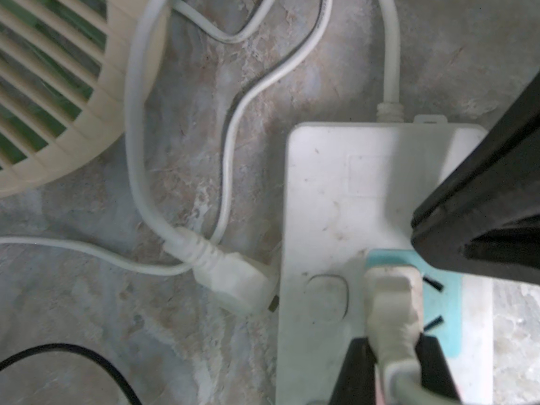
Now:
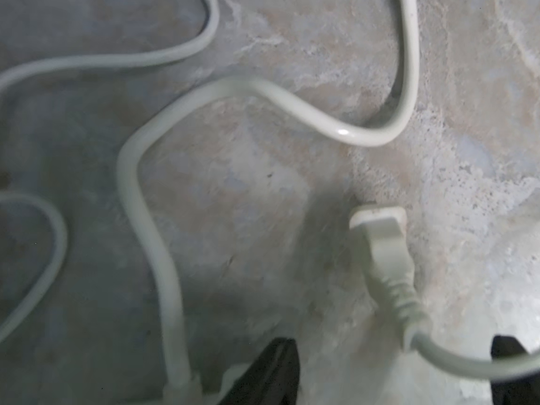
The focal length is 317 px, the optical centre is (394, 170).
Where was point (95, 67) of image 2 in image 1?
out of view
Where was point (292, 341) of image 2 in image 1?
on the gripper
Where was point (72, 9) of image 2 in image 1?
out of view
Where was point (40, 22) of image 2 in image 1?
out of view
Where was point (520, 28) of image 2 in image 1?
out of view
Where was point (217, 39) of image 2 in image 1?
out of view
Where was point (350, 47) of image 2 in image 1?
out of view
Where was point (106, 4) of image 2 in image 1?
out of view
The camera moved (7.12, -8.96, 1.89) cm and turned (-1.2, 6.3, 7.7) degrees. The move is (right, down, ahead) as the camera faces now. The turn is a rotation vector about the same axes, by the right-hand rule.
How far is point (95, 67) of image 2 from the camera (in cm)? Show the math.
In image 1: out of view, so can't triangulate
Depth ≈ 12.4 cm
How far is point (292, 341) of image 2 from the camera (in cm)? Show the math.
In image 1: it moves with the camera, so can't triangulate
Depth ≈ 9.1 cm
